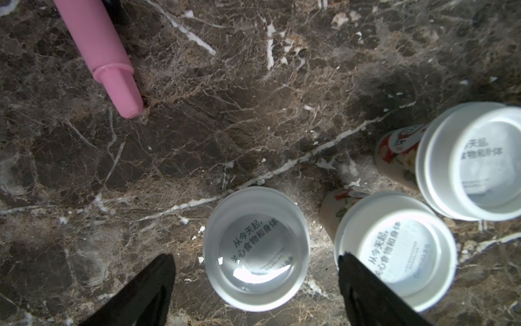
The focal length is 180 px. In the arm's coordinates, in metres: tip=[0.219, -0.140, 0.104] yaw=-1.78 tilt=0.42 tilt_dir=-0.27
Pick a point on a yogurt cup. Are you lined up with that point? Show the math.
Yogurt cup: pixel (256, 246)
Spot straight below the gripper: (255, 242)
Offset right in the picture: about 0.000 m
Offset up in the picture: about -0.002 m
Picture right, in the arm's axes = (cos(yaw), sin(yaw)) = (cos(-1.78), sin(-1.78)) = (-0.208, -0.978)
Picture up, in the arm's axes = (-sin(yaw), cos(yaw)) = (0.978, -0.208)
Move = offset right * picture right + offset up * picture up = 0.000 * (-0.208, -0.978) + (-0.002) * (0.978, -0.208) = (-0.002, 0.000) m
New position = tip + move = (0.219, -0.140) + (-0.002, 0.000) = (0.217, -0.140) m
Distance to move = sqrt((-0.002)^2 + 0.000^2) = 0.002 m
Lined up (within 0.02 m)? 0.002 < 0.02, so yes
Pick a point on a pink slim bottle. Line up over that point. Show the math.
Pink slim bottle: pixel (85, 17)
Spot straight below the gripper: (255, 242)
Offset right in the picture: about -0.133 m
Offset up in the picture: about 0.155 m
Picture right, in the arm's axes = (cos(yaw), sin(yaw)) = (cos(-1.78), sin(-1.78)) = (-0.208, -0.978)
Picture up, in the arm's axes = (-sin(yaw), cos(yaw)) = (0.978, -0.208)
Move = offset right * picture right + offset up * picture up = -0.133 * (-0.208, -0.978) + 0.155 * (0.978, -0.208) = (0.179, 0.098) m
New position = tip + move = (0.219, -0.140) + (0.179, 0.098) = (0.398, -0.042) m
Distance to move = sqrt(0.179^2 + 0.098^2) = 0.204 m
Lined up to begin with (within 0.02 m)? 0.204 >= 0.02, so no
